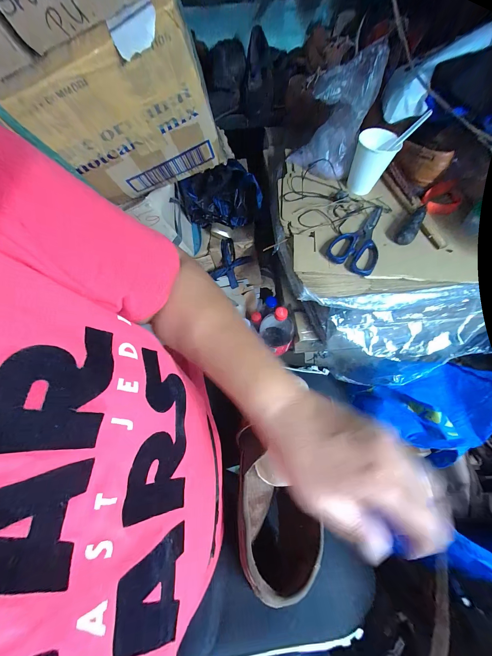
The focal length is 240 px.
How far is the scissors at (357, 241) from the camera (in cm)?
43.7
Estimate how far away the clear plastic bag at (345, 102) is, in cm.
44.9
